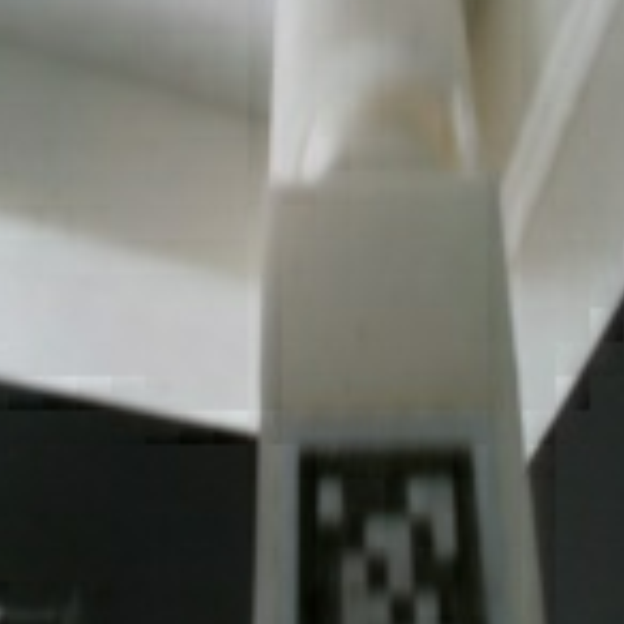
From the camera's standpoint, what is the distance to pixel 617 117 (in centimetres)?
9.9

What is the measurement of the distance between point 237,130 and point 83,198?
3.0 centimetres

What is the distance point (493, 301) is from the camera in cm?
8.3

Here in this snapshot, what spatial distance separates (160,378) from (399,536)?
0.068 meters

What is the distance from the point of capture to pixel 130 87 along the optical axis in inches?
5.04

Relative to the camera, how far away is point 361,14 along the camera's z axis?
0.097 metres

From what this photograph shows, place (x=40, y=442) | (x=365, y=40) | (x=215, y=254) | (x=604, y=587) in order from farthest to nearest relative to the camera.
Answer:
1. (x=604, y=587)
2. (x=40, y=442)
3. (x=215, y=254)
4. (x=365, y=40)

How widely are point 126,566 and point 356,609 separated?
0.535 feet

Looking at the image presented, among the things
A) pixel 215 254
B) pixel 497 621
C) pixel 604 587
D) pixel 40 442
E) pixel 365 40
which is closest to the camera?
pixel 497 621

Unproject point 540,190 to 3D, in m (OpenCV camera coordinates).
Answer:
(0.036, -0.011, 0.106)

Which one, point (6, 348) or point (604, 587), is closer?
point (6, 348)

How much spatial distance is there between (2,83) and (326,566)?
3.26 inches

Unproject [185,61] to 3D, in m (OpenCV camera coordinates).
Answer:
(-0.024, -0.026, 0.127)

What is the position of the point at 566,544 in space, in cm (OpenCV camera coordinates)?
(8.1, 4.2, 21.4)

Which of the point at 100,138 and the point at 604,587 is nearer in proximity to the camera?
the point at 100,138

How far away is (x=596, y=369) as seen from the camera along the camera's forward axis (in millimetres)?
173

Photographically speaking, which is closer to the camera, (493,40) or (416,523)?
(416,523)

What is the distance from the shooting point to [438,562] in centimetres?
7.4

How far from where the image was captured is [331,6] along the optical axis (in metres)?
0.100

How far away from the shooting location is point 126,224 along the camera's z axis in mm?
116

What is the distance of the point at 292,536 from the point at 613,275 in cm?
6.8

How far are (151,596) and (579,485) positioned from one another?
0.454 feet

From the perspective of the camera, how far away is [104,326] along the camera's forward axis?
0.405 feet
